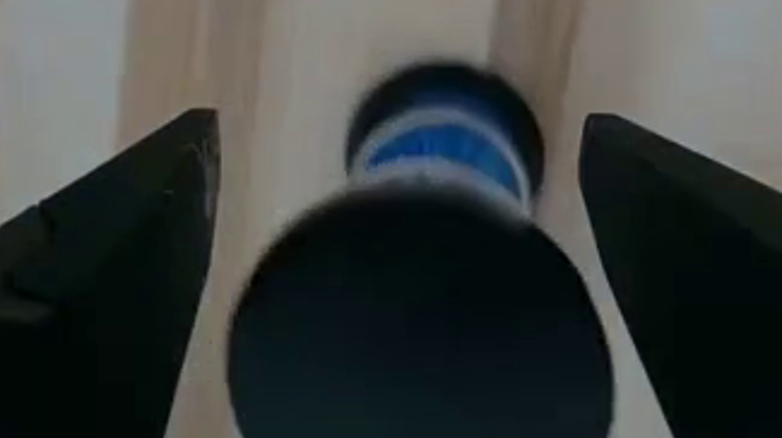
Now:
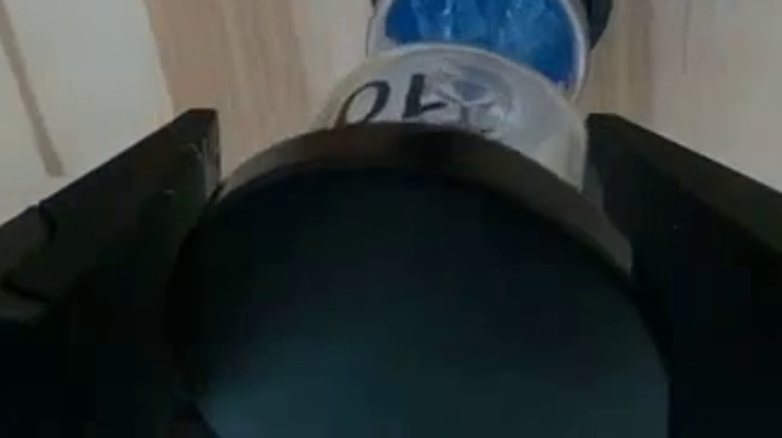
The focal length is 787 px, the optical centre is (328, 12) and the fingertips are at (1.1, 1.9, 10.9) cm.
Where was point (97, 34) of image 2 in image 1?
[63, 129]
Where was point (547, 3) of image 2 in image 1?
[502, 164]
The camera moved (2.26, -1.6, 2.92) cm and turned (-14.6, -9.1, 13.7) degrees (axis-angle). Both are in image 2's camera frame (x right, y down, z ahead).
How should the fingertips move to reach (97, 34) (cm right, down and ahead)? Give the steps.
Match in image 1: (63, 129)
Lens distortion: small
Without the rotation = (63, 129) rotated by (14.6, 9.1, -13.7) degrees = (208, -30)
Disparity in x = 208 - 97 = 111 px
Pixels from centre = 208 - 328 = -120 px
Depth = (focal length * move right - pixels from centre * move ahead) / disparity = (787 * 2.26 - (-120) * 2.92) / 111 = (1778.62 - (-350.4)) / 111 = 2129.02 / 111 = 19.2 cm
Right of the camera = (x - centre x) * depth / focal length = (97 - 328) * 19.2 / 787 = -5.6 cm
Down from the camera = (y - centre y) * depth / focal length = (34 - 12) * 19.2 / 787 = 0.5 cm
From the fingertips = (right, down, depth) - fingertips = (-5.6, 0.5, 19.2) - (1.1, 1.9, 10.9) = (-6.7, -1.4, 8.3) cm
Between the fingers? no
